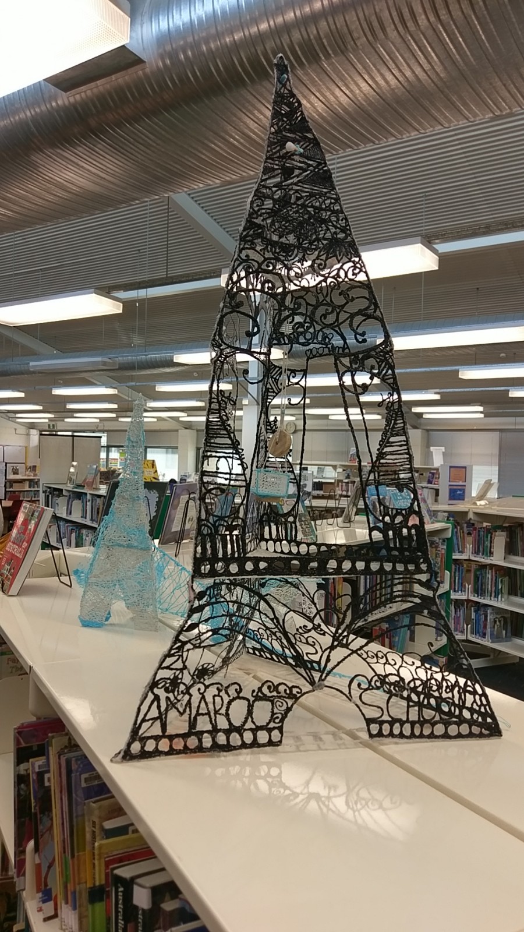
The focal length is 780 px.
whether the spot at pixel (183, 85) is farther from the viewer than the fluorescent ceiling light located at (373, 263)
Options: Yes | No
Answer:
No
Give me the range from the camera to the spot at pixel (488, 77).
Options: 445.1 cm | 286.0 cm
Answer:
286.0 cm
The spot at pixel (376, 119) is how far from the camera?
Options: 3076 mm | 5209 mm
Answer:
3076 mm
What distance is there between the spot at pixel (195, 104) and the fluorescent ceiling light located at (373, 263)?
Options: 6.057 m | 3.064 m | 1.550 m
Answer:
1.550 m
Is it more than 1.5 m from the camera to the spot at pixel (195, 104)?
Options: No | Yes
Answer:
Yes
